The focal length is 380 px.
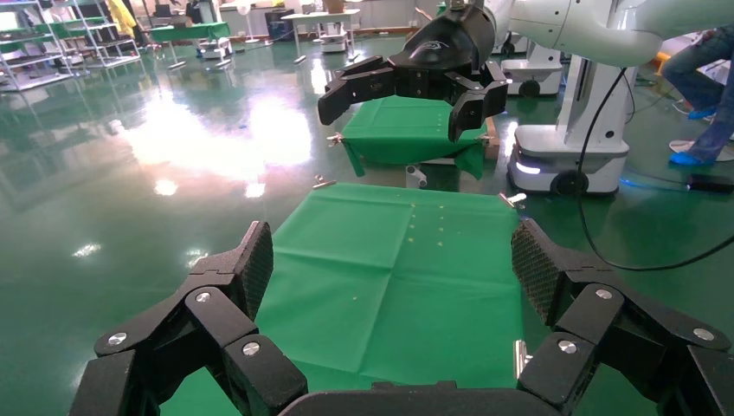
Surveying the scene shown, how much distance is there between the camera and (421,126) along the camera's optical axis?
1626 mm

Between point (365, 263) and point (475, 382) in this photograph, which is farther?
point (365, 263)

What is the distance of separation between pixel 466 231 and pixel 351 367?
47.4 cm

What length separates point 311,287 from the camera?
78.2cm

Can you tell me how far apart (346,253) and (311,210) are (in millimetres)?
207

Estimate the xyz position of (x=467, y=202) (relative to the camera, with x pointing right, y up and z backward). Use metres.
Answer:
(0.283, 0.029, -1.066)

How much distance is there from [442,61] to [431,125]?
4.454 ft

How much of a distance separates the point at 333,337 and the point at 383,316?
0.105 metres

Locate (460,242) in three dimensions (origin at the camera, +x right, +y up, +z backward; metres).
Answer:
(0.224, -0.072, -0.916)

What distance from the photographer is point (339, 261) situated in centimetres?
85.3

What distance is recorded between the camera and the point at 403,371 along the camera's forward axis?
24.54 inches

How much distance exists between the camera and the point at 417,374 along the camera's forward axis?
0.620m

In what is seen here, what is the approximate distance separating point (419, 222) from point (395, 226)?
0.065 m

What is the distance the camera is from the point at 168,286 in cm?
184.0

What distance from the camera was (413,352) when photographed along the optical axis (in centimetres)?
65.6

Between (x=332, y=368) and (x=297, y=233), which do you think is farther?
(x=297, y=233)

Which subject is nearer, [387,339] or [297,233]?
[387,339]

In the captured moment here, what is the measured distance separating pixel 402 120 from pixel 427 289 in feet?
3.520

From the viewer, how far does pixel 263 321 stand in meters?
0.706

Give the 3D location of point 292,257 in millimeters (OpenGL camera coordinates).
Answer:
(-170, -103, -858)

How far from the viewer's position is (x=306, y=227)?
0.957 m
